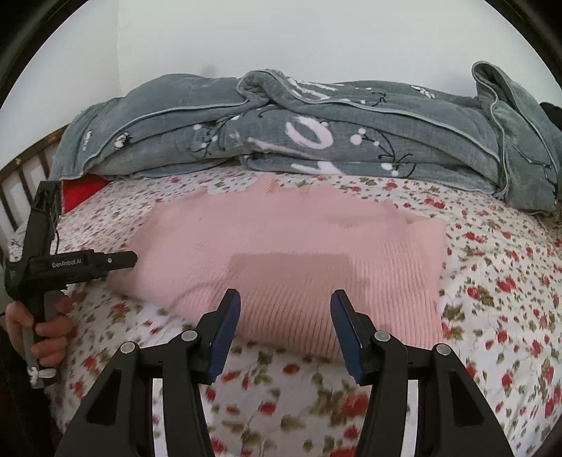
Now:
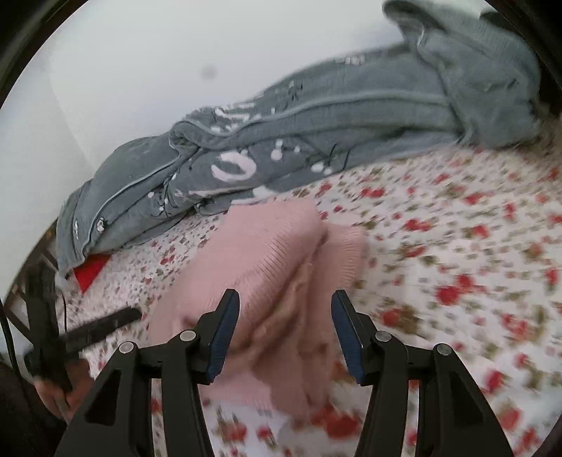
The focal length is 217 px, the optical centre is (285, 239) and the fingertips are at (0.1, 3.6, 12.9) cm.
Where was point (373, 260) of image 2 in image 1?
[450, 250]
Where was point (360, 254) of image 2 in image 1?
[444, 241]
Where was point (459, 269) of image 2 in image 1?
[506, 273]
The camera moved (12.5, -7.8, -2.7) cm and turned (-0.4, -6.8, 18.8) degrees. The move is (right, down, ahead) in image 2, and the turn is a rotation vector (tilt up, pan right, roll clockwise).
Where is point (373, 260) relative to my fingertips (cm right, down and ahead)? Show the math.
Same point in image 1: (450, 250)
Lens distortion: too large to triangulate
Depth ≈ 20.9 cm
Right of the camera ≈ 9.0 cm
Down from the camera ≈ 2.2 cm
Offset = (right, down, depth) - fingertips = (9.0, 2.2, 20.9) - (0.1, 3.6, 12.9) = (8.9, -1.4, 8.0) cm
Between the fingers? no
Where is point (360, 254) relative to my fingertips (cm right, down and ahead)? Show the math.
Same point in image 1: (444, 241)
Lens distortion: too large to triangulate
Depth ≈ 20.6 cm
Right of the camera ≈ 7.4 cm
Down from the camera ≈ 1.5 cm
Offset = (right, down, depth) - fingertips = (7.4, 1.5, 20.6) - (0.1, 3.6, 12.9) = (7.3, -2.1, 7.7) cm
Between the fingers? no
